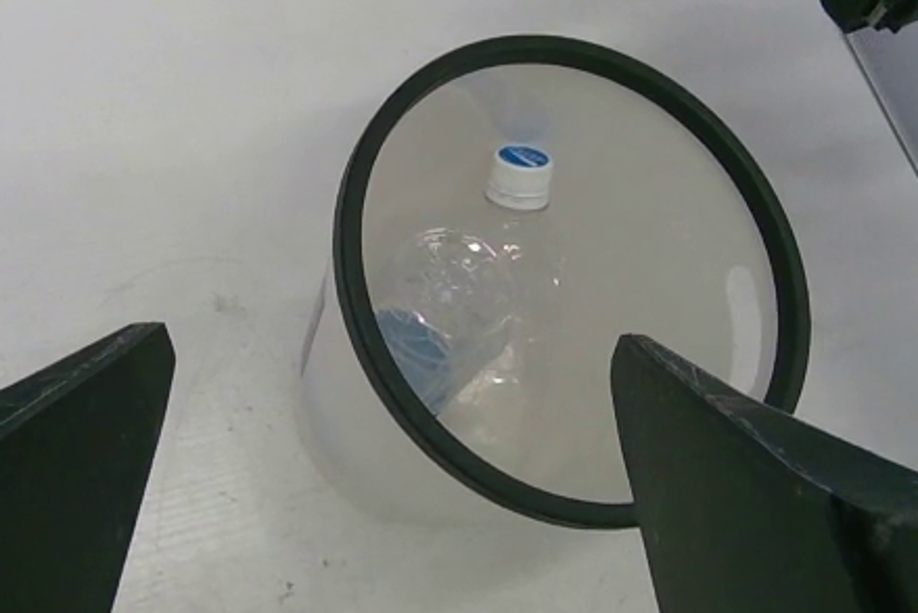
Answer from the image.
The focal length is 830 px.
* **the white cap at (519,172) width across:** 0.03 metres.
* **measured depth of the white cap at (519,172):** 0.39 metres.
